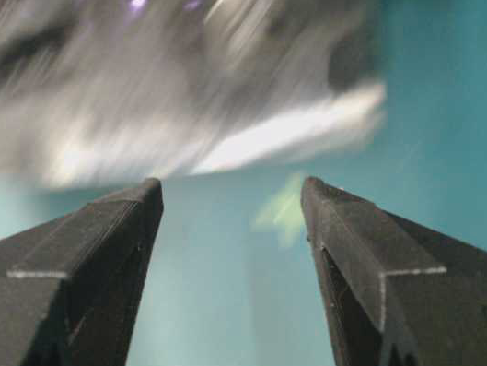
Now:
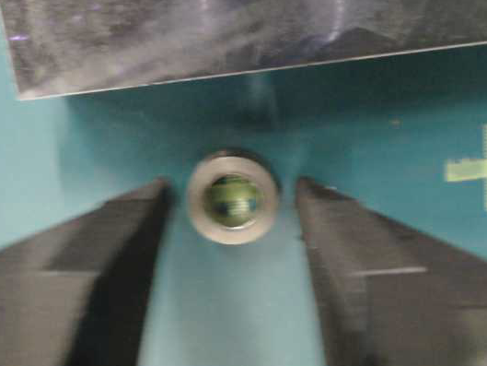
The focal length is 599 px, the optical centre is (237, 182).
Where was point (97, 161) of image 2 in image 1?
[16, 199]
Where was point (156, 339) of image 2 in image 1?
hidden
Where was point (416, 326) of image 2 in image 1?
on the gripper
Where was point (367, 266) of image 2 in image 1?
on the gripper
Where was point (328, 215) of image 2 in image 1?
on the gripper
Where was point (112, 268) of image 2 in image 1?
on the gripper
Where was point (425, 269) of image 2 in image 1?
on the gripper
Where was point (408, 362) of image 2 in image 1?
on the gripper
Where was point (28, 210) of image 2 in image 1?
out of view
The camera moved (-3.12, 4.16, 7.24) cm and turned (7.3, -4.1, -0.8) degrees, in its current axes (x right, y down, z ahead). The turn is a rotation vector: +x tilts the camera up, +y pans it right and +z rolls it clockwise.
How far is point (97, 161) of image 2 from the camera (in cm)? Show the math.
Match in image 1: (16, 199)
Lens distortion: small
With the camera's turn undone = (16, 199) rotated by (-7.3, 4.1, 0.8) degrees = (61, 272)
Parallax in y = 272 - 161 = 111 px
Pixels from centre = 272 - 182 = 90 px
Depth = (focal length × move down - pixels from centre × move ahead) / parallax = (599 × 4.16 - 90 × 7.24) / 111 = (2491.84 - 651.6) / 111 = 1840.24 / 111 = 16.6 cm
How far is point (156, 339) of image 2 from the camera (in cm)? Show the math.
Match in image 1: hidden, so can't triangulate
Estimated depth ≈ 18.3 cm
